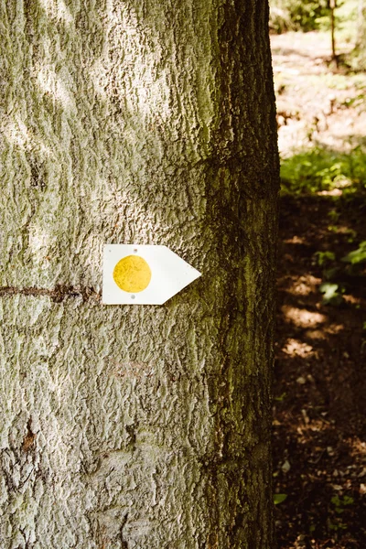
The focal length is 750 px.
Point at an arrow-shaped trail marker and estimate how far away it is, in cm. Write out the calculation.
Position in the image: (143, 274)
Edge pixels: (103, 274), (199, 273)
Span in pixels = sqrt((199 - 103)^2 + (274 - 273)^2) = 96 px
Actual span: about 15.5 cm
Depth = focal length * actual span / span in pixels = 750 * 15.5 / 96 = 121.1 cm
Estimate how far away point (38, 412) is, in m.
1.217
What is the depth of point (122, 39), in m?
1.183
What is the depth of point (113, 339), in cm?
119.9
